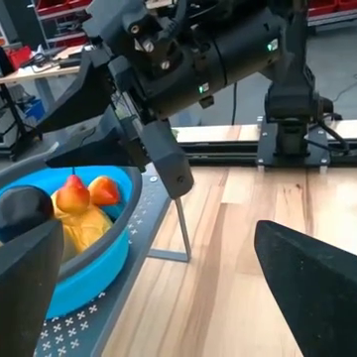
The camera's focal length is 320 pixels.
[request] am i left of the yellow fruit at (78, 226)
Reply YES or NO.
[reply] NO
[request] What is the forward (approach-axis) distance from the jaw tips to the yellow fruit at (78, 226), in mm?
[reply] 160 mm
